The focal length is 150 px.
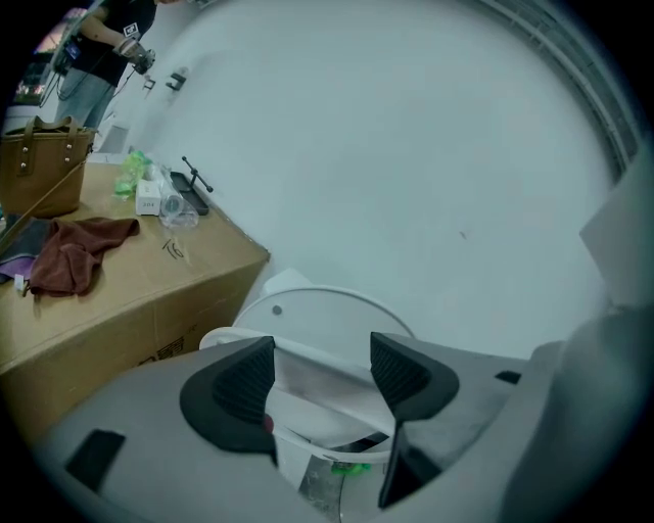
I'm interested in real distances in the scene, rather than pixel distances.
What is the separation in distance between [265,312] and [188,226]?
12.70 inches

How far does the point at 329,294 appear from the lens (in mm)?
200

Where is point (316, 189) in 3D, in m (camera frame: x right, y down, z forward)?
(-0.026, -0.190, 0.386)

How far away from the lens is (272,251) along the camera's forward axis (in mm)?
449

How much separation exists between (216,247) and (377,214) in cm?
40.5

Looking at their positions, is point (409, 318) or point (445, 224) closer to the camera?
point (445, 224)

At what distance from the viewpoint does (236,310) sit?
19.09 inches

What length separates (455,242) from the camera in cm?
33.5

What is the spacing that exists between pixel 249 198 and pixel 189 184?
0.25m

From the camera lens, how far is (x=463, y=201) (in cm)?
31.0

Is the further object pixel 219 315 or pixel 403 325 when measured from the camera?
pixel 219 315

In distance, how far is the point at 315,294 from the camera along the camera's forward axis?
202 millimetres

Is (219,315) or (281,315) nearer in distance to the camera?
(281,315)

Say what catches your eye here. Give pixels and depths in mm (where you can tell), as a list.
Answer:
- toilet seat (307,359)
- lid (323,313): 204 mm

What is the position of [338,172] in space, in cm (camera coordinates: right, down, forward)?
(3.3, -23.0, 36.5)

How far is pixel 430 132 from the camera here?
29.0 centimetres

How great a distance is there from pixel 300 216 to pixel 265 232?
0.404ft

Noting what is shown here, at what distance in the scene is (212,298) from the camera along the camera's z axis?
0.30 m
